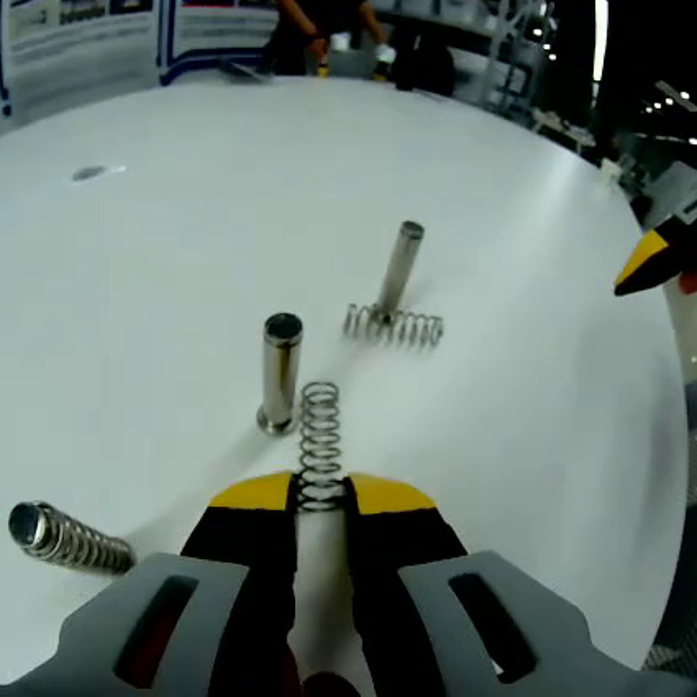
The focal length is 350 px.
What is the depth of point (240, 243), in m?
0.227
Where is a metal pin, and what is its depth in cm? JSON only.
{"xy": [409, 241], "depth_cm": 15.3}
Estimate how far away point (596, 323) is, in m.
0.217
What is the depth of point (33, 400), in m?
0.122
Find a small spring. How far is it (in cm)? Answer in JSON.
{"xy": [412, 328], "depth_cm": 18.4}
